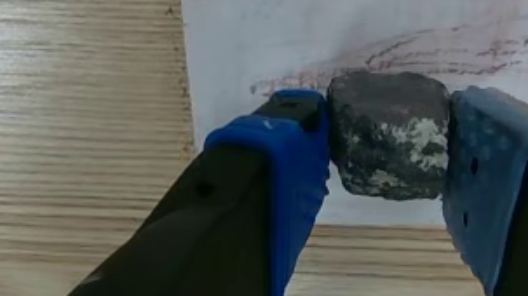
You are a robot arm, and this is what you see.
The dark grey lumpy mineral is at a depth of 5.0 inches.
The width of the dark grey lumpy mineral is 0.9 inches.
